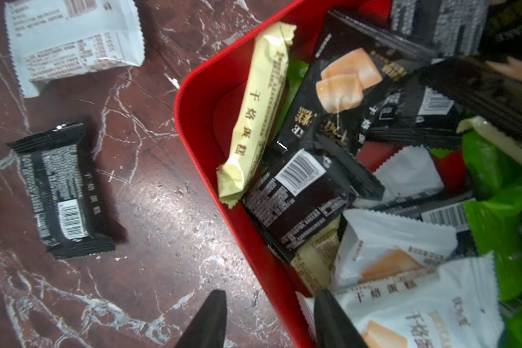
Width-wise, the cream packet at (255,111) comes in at 1.7 cm.
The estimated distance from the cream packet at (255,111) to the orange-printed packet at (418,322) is 11.7 cm.
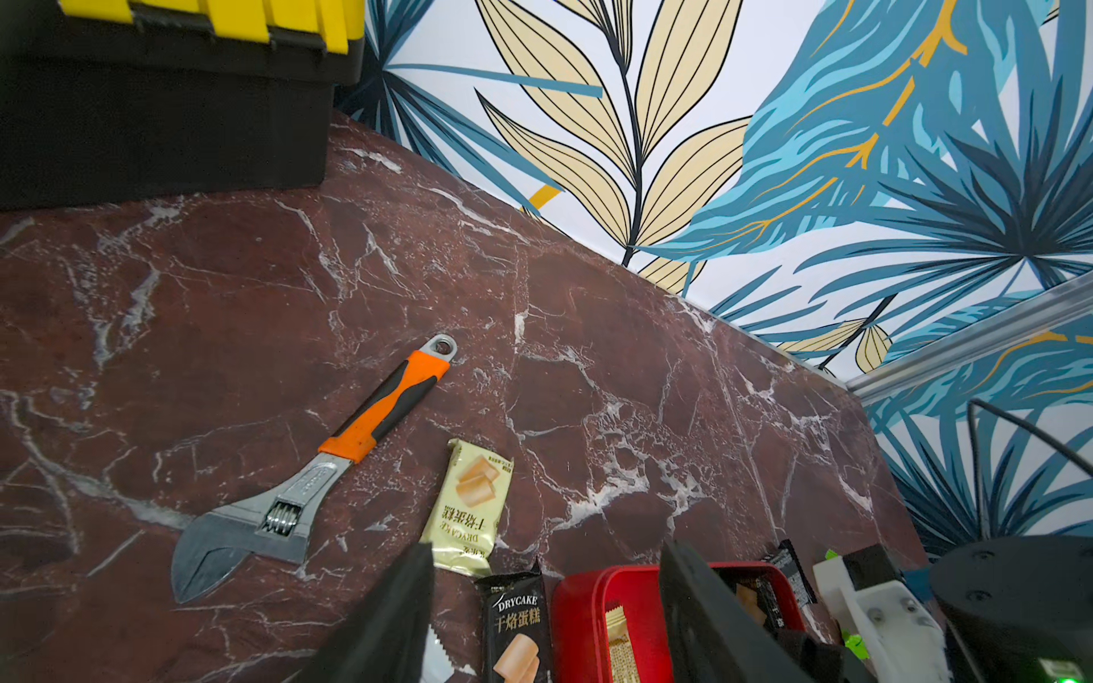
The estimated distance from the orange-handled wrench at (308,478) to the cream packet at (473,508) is 10.1 cm.
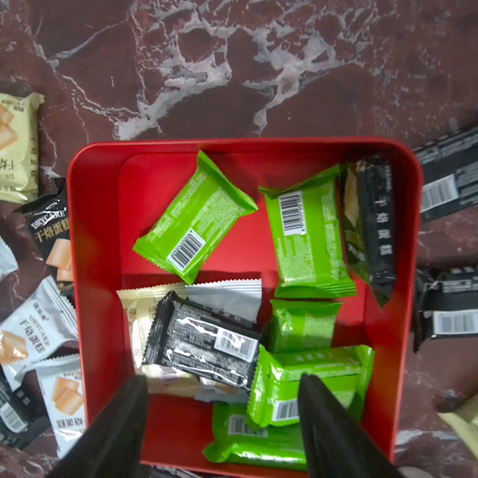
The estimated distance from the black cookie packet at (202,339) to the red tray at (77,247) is 9.7 cm.
